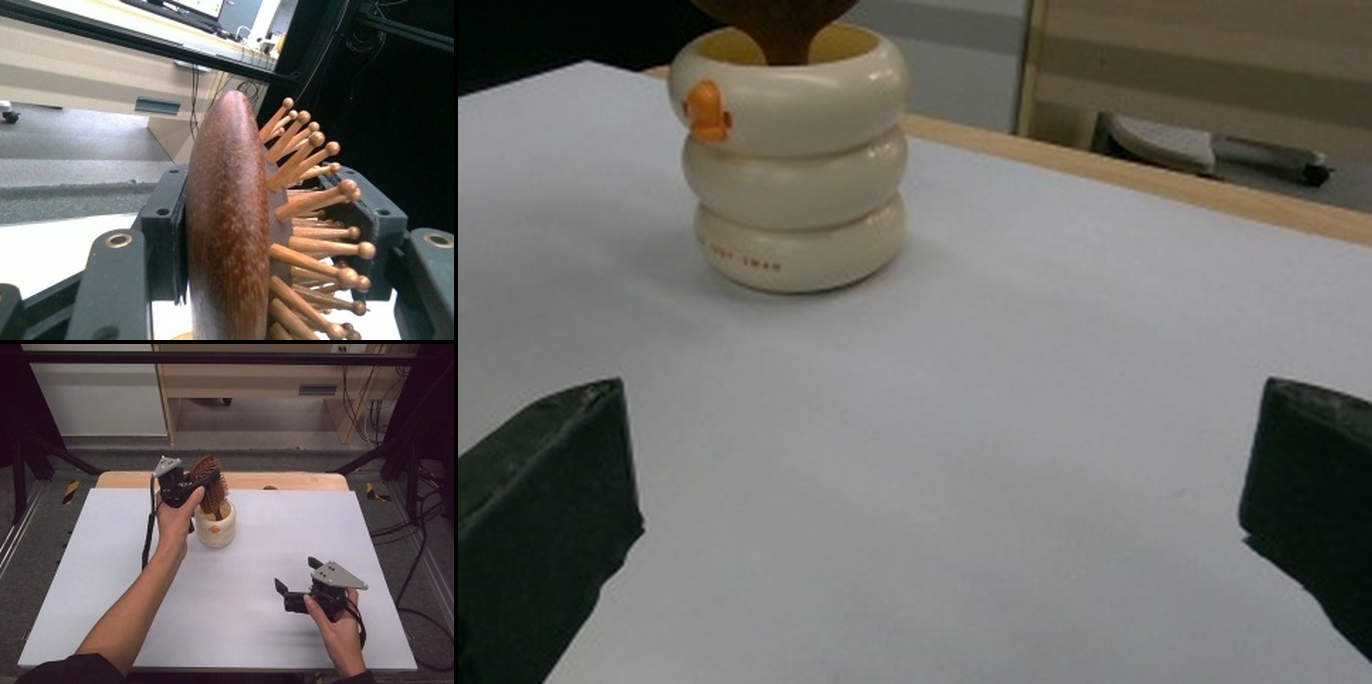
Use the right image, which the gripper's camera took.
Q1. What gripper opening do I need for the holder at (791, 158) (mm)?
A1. Approximately 96 mm.

